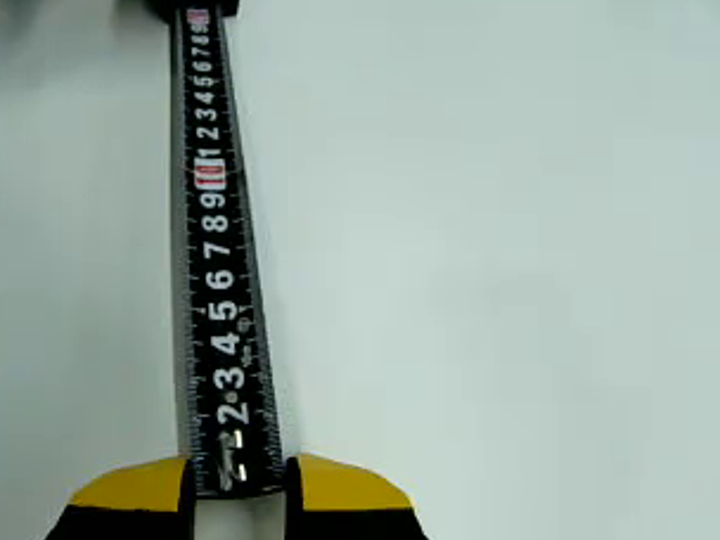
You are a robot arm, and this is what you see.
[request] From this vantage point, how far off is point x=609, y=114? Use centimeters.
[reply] 22 cm from the camera.
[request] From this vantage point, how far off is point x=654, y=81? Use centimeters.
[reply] 24 cm from the camera.
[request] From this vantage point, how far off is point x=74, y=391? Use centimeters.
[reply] 13 cm from the camera.
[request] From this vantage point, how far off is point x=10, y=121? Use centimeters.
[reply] 17 cm from the camera.
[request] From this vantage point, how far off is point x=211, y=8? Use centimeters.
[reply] 21 cm from the camera.
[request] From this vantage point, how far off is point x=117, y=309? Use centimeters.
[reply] 14 cm from the camera.
